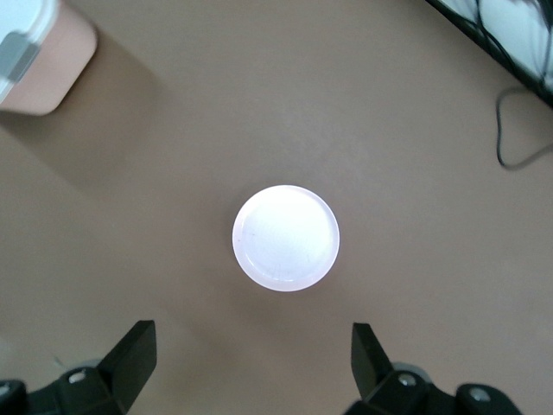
Range to pixel (346, 392)?
(A) 86.0 cm (B) 60.8 cm
B
Relative to the camera, is pixel (128, 211) nearer than pixel (373, 372)?
(A) No (B) Yes
A
What's the spatial distance between pixel (201, 123) and pixel (346, 392)?
(A) 31.4 cm (B) 55.4 cm (C) 17.8 cm
B
Give the depth of pixel (147, 236) relative to the camera.
(A) 185.3 cm (B) 61.7 cm (C) 106.9 cm
B
Checking: how far is pixel (463, 98) from pixel (128, 211)?
(A) 44.1 cm (B) 62.2 cm
B
